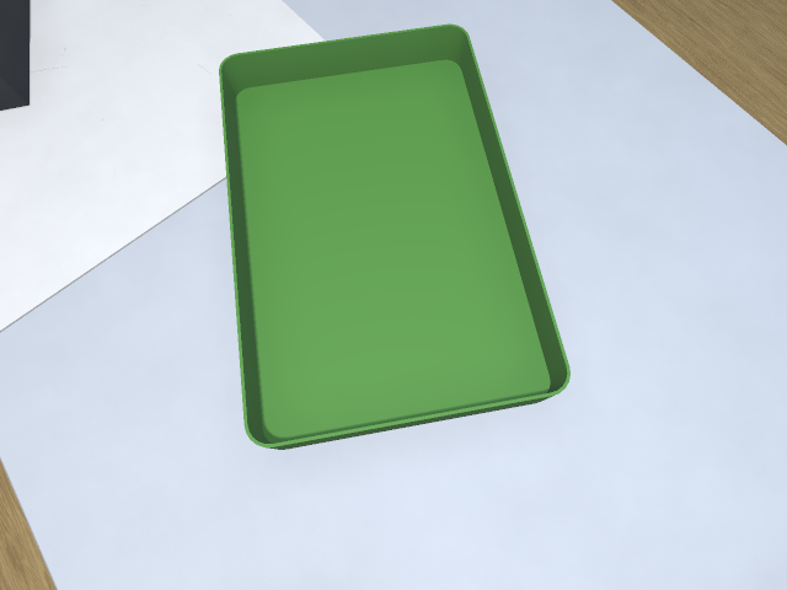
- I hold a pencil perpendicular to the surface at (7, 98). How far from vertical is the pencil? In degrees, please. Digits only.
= 90
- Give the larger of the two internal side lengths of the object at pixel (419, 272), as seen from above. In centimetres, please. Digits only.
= 31.1
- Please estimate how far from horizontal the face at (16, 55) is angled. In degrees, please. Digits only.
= 90
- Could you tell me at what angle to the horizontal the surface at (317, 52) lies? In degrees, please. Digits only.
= 90
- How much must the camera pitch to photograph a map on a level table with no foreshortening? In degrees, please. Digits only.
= 20
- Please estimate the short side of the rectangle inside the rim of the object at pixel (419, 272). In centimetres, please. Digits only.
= 20.4
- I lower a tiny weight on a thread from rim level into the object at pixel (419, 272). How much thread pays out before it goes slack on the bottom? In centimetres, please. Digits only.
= 3.6
